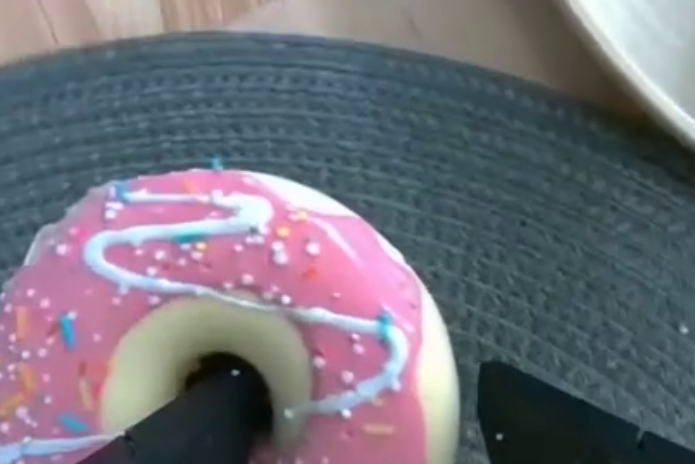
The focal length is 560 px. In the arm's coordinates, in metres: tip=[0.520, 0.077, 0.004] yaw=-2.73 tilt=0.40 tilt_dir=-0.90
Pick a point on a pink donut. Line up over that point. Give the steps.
Pink donut: pixel (161, 356)
Where the gripper would land: (376, 390)
Gap right in the picture ≈ -0.043 m
Gap up in the picture ≈ 0.007 m
Picture right, in the arm's axes = (cos(yaw), sin(yaw)) = (cos(-2.73), sin(-2.73)) = (-0.916, -0.400)
Picture up, in the arm's axes = (-sin(yaw), cos(yaw)) = (0.400, -0.916)
Move = gap right * picture right + gap up * picture up = -0.043 * (-0.916, -0.400) + 0.007 * (0.400, -0.916) = (0.042, 0.011) m
New position = tip + move = (0.520, 0.077) + (0.042, 0.011) = (0.562, 0.088) m
Distance to move = sqrt(0.042^2 + 0.011^2) = 0.043 m
Lined up before moving (within 0.02 m)? 0.043 >= 0.02, so no
